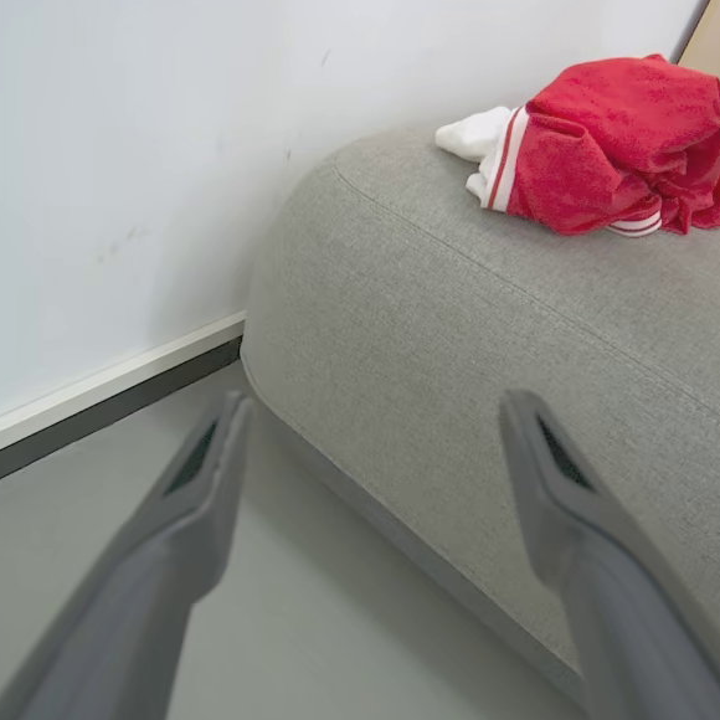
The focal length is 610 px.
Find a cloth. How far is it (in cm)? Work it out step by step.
Location: (612, 157)
Endpoints: (596, 61), (611, 229)
Size in the image = sqrt((611 - 596)**2 + (229 - 61)**2) = 169 px
Real size ~ 10.8 cm
Distance from the camera = focal length * real size / size in the image = 610 * 10.8 / 169 = 39.0 cm
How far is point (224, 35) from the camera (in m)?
0.475
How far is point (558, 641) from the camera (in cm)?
44.2
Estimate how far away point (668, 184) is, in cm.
40.7
